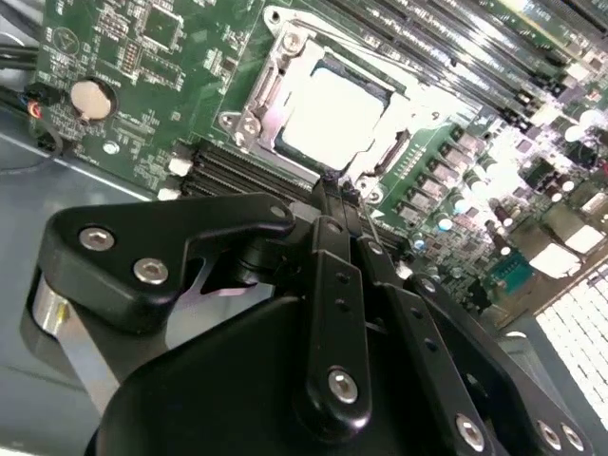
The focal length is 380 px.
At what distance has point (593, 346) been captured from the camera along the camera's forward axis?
0.623 ft

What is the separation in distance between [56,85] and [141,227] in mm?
164

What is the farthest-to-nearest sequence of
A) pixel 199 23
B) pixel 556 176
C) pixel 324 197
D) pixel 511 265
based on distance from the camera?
pixel 511 265 > pixel 556 176 > pixel 199 23 > pixel 324 197

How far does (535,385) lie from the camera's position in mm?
91

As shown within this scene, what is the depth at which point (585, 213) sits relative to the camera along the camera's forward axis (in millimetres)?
209

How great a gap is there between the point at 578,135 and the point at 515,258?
84 millimetres

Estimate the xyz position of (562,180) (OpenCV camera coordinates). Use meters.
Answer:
(0.143, -0.025, 0.205)

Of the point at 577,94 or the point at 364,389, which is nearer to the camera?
the point at 364,389

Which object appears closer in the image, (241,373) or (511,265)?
(241,373)

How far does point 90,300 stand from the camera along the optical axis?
0.07 metres

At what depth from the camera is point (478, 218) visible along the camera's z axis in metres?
0.23

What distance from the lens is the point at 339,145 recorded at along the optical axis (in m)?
0.20

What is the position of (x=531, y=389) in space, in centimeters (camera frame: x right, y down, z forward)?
(5.4, 3.9, 8.8)

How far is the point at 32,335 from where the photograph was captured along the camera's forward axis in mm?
79

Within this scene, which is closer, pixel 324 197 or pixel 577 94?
pixel 324 197

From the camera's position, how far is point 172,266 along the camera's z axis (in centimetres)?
7.5

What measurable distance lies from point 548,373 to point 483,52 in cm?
17.2

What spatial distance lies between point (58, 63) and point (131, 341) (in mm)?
181

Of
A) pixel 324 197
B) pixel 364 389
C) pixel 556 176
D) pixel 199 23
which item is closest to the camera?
pixel 364 389

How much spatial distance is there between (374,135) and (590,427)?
0.17m

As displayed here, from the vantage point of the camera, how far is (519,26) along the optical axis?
171 mm

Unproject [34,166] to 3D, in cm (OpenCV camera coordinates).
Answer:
(-13.5, -3.0, 18.8)
